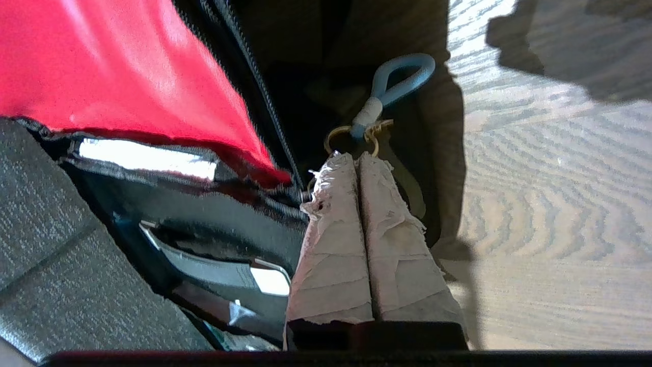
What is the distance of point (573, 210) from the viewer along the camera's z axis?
257 mm

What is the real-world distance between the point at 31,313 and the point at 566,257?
2.533ft

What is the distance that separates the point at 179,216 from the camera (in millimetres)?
290

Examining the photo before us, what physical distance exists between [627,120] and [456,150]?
0.363ft

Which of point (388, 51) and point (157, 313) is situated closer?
point (388, 51)

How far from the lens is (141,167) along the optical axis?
24.6 centimetres

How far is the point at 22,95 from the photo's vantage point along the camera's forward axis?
25.0 centimetres

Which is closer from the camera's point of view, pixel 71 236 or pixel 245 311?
pixel 245 311

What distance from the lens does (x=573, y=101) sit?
21.8cm

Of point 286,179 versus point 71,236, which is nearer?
point 286,179

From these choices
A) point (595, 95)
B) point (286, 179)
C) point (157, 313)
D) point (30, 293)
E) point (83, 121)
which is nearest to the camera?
point (286, 179)

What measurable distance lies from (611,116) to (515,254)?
14.5 cm

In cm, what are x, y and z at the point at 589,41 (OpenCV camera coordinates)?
(16.0, -8.9, 19.7)

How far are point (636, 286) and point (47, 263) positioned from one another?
2.638 ft

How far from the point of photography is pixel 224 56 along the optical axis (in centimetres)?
11.9

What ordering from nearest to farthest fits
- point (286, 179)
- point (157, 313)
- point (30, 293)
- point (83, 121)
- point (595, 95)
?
point (286, 179) → point (595, 95) → point (83, 121) → point (30, 293) → point (157, 313)

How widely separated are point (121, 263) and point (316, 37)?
0.62 m

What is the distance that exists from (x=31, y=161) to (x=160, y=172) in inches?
18.92

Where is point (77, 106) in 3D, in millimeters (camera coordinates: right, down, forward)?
(-195, -63, 254)

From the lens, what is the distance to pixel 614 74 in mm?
199

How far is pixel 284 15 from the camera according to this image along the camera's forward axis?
28.5 centimetres

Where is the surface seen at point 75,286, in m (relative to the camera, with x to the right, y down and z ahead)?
(-0.463, 0.181, 0.598)

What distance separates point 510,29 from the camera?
0.21 meters
